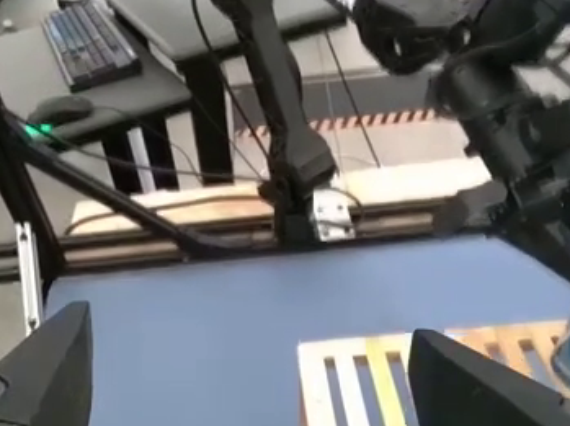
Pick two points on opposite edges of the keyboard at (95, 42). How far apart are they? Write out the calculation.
Physical size ≈ 15.2 cm
Endpoints: (58, 58), (120, 33)
Size in pixels = sqrt((120 - 58)^2 + (58 - 33)^2) = 67 px
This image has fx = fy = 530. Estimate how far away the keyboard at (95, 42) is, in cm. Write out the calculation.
Depth = focal length * physical size / size in pixels = 530 * 15.2 / 67 = 120.2 cm
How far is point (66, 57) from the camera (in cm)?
112.2
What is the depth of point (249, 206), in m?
0.827
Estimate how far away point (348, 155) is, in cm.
218.5
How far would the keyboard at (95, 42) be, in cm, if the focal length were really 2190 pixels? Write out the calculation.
Depth = focal length * physical size / size in pixels = 2190 * 15.2 / 67 = 496.8 cm
